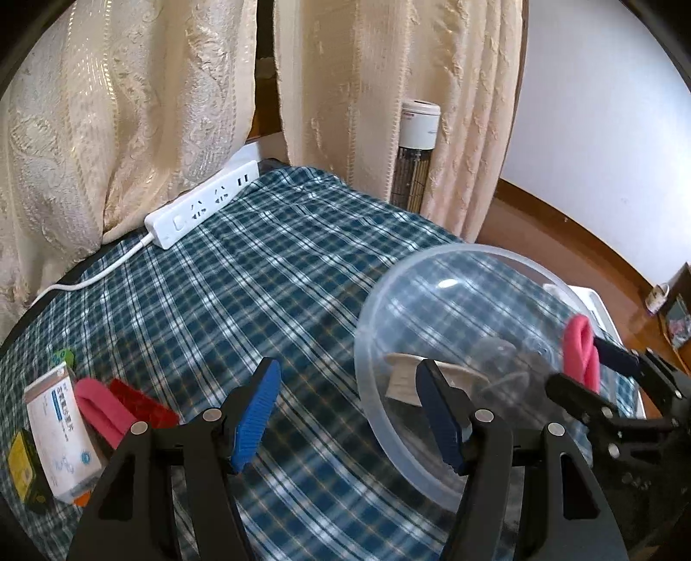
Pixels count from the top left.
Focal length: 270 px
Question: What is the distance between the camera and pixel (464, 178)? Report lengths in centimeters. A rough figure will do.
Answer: 101 cm

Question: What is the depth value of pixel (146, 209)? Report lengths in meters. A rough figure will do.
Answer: 0.25 m

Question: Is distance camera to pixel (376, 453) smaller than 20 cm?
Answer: yes

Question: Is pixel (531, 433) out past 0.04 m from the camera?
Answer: yes

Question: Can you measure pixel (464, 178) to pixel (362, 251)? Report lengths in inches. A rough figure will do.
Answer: 40 in

